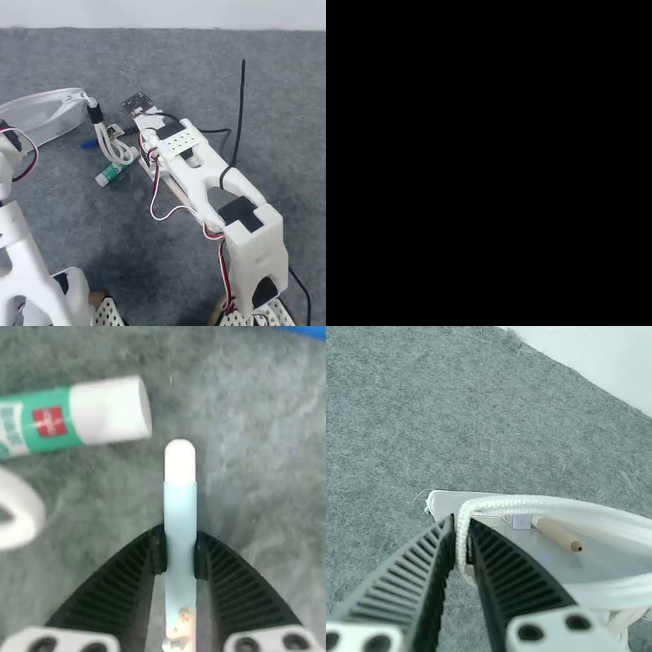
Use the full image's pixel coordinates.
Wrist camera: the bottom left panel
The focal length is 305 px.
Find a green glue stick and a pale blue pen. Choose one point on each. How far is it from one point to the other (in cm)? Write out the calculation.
Green glue stick: at (67, 417), depth ≈ 9.8 cm
Pale blue pen: at (180, 496), depth ≈ 11.6 cm
Difference across the image ≈ 4.3 cm
Depth difference = 11.6 - 9.8 = 1.8 cm
Distance = sqrt(difference across the image^2 + depth difference^2) = sqrt(4.3^2 + 1.8^2) = 4.7 cm
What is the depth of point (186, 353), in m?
0.11
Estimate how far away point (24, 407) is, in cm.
9.8
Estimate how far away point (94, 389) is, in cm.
9.9
